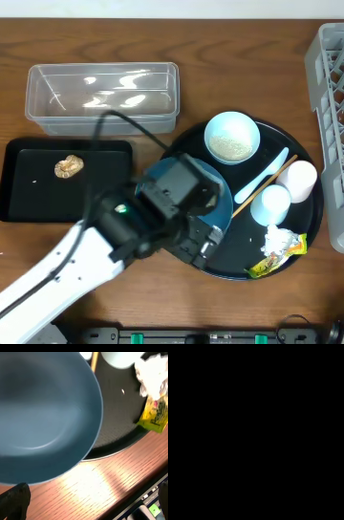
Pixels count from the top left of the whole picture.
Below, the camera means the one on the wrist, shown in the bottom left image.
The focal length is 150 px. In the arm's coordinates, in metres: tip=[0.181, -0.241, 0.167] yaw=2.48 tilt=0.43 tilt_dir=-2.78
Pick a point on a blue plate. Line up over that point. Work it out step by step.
Blue plate: at (15, 413)
Where the gripper would land: (73, 450)
Offset right in the picture ≈ -0.087 m
Offset up in the picture ≈ 0.055 m
Picture right, in the arm's axes = (cos(yaw), sin(yaw)) = (cos(2.48), sin(2.48)) = (-0.789, 0.614)
Picture up, in the arm's axes = (-sin(yaw), cos(yaw)) = (-0.614, -0.789)
Move = offset right * picture right + offset up * picture up = -0.087 * (-0.789, 0.614) + 0.055 * (-0.614, -0.789) = (0.035, -0.097) m
Goal = tip + move = (0.181, -0.241) + (0.035, -0.097) = (0.216, -0.338) m
Distance to move = sqrt(0.035^2 + (-0.097)^2) = 0.103 m
Lined up before the move (within 0.02 m)? 0.103 >= 0.02, so no
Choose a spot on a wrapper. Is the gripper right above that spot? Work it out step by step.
Wrapper: at (156, 415)
Where the gripper would land: (73, 450)
Offset right in the picture ≈ 0.144 m
Offset up in the picture ≈ 0.055 m
Picture right, in the arm's axes = (cos(yaw), sin(yaw)) = (cos(2.48), sin(2.48)) = (-0.789, 0.614)
Picture up, in the arm's axes = (-sin(yaw), cos(yaw)) = (-0.614, -0.789)
Move = offset right * picture right + offset up * picture up = 0.144 * (-0.789, 0.614) + 0.055 * (-0.614, -0.789) = (-0.147, 0.045) m
Goal = tip + move = (0.181, -0.241) + (-0.147, 0.045) = (0.034, -0.196) m
Distance to move = sqrt((-0.147)^2 + 0.045^2) = 0.154 m
Lined up (within 0.02 m)? 0.154 >= 0.02, so no
